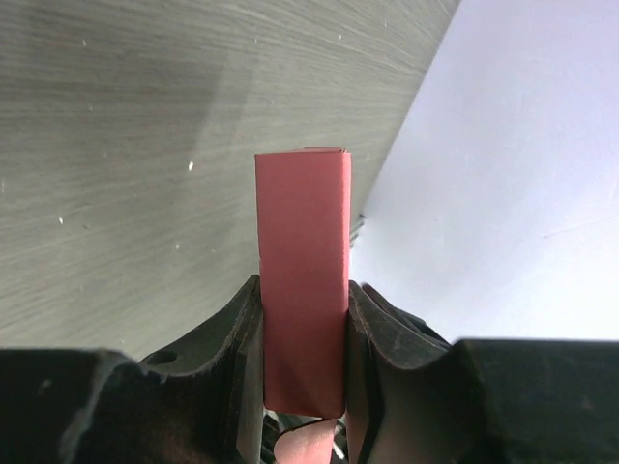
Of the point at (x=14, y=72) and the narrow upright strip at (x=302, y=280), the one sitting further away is the point at (x=14, y=72).
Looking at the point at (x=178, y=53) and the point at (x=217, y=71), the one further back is the point at (x=217, y=71).
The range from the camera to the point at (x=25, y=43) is 5.0 in.
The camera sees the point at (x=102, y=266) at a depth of 8.3 in.
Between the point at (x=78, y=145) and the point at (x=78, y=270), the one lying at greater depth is the point at (x=78, y=270).
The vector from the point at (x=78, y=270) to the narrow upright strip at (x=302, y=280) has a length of 6.0 in.
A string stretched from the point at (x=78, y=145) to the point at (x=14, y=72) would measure 1.5 in.
